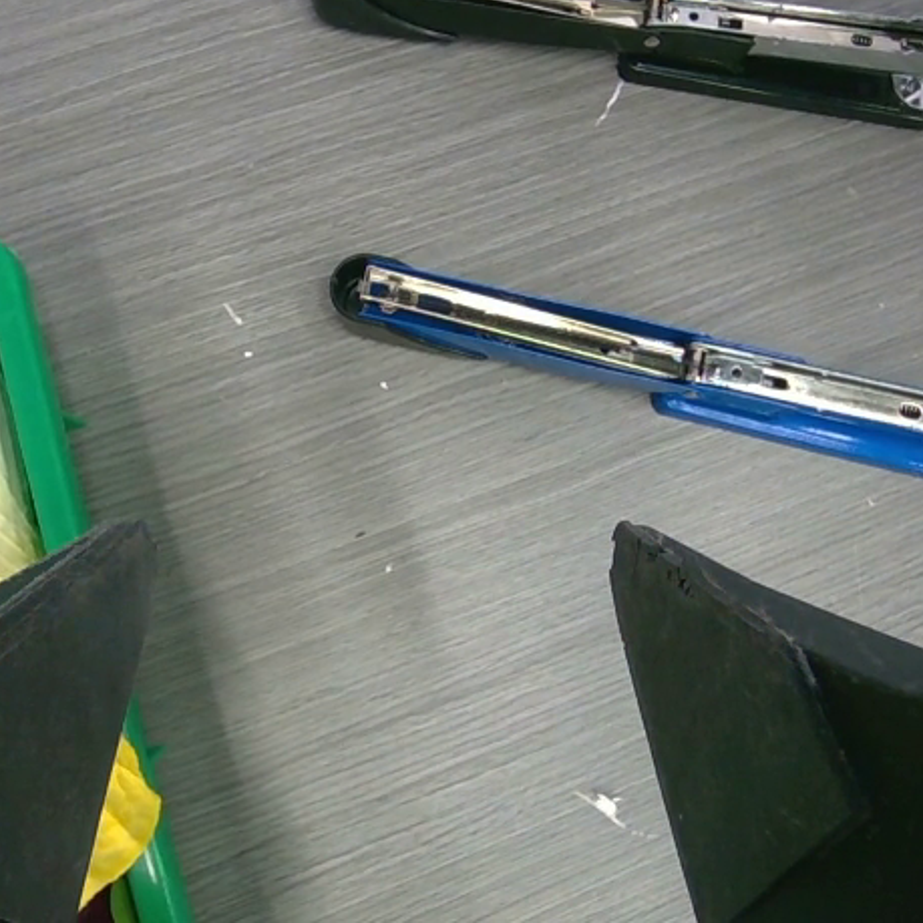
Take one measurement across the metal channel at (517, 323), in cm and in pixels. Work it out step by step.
True size ≈ 12.9 cm
Endpoints: (361, 284), (687, 367)
Apparent size = √((687 − 361)² + (367 − 284)²) = 336 px
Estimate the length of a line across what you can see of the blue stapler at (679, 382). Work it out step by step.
True size ≈ 3.5 cm
Endpoints: (672, 415), (692, 333)
Apparent size = √((692 − 672)² + (415 − 333)²) = 84 px
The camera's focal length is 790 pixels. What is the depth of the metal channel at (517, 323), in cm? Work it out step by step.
Depth = focal length × true size ÷ apparent size = 790 × 12.9 ÷ 336 = 30.3 cm
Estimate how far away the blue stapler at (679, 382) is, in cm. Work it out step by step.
Depth = focal length × true size ÷ apparent size = 790 × 3.5 ÷ 84 = 32.9 cm
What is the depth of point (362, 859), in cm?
29.7
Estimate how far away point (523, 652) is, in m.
0.310
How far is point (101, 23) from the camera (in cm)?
32.7
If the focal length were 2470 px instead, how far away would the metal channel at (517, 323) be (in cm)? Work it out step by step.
Depth = focal length × true size ÷ apparent size = 2470 × 12.9 ÷ 336 = 94.8 cm
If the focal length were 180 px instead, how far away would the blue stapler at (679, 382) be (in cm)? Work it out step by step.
Depth = focal length × true size ÷ apparent size = 180 × 3.5 ÷ 84 = 7.5 cm
